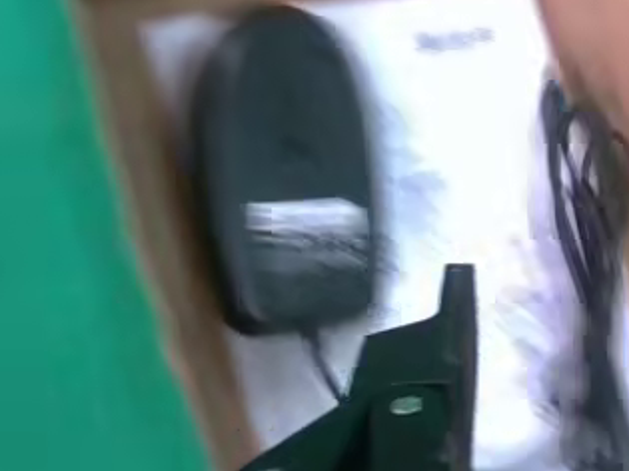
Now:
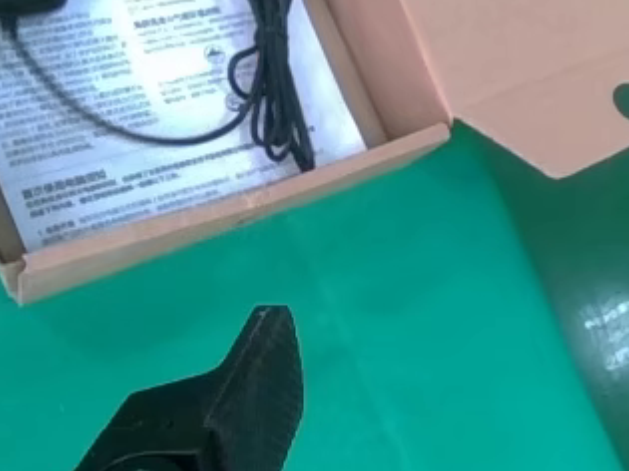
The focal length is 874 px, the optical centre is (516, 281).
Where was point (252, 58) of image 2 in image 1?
[573, 362]
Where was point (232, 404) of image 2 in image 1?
on the gripper
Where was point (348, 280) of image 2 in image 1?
out of view
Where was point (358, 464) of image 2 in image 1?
out of view
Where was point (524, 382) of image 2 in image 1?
out of view
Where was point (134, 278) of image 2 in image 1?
out of view
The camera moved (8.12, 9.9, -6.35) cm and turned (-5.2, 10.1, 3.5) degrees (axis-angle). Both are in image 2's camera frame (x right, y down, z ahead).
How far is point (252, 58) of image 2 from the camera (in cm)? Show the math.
In image 1: (573, 362)
Lens distortion: small
Corrected for the turn = (573, 362) rotated by (5.2, -10.1, -3.5) degrees = (421, 284)
Disparity in y = 284 − 58 = 226 px
Pixels from centre = 284 − 281 = 3 px
Depth = (focal length × move down − pixels from centre × move ahead) ÷ disparity = (874 × 9.9 − 3 × (-6.35)) ÷ 226 = (8652.6 − (-19.05)) ÷ 226 = 8671.65 ÷ 226 = 38.4 cm
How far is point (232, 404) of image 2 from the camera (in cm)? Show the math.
In image 1: it moves with the camera, so can't triangulate
Depth ≈ 11.7 cm
